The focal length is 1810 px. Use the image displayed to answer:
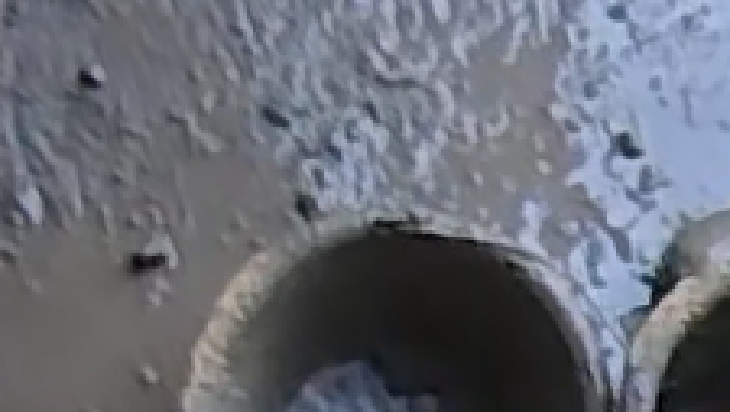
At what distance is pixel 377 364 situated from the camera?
126.6 centimetres

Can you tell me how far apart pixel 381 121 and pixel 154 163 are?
0.175 metres

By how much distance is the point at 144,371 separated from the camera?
1.327m

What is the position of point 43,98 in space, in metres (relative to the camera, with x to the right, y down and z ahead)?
(-0.247, -0.082, 1.406)

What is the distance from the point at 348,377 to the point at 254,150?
0.697ft

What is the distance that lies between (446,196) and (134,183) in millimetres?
237

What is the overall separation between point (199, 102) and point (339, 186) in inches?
5.15

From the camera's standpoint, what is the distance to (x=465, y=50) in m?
1.410

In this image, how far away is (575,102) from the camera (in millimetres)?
1382

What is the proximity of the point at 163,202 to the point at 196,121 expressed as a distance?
0.232 ft

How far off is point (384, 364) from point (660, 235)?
233 millimetres

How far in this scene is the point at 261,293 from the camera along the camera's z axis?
1149 millimetres

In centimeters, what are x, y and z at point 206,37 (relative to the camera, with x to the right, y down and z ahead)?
(-12.4, -13.1, 142.3)

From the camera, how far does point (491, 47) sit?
1409 mm

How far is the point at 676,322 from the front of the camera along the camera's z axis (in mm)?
1118

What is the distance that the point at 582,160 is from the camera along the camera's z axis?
4.447 feet

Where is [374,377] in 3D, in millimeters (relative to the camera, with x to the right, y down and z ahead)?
(7, 121, 1269)

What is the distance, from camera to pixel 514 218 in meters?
1.340
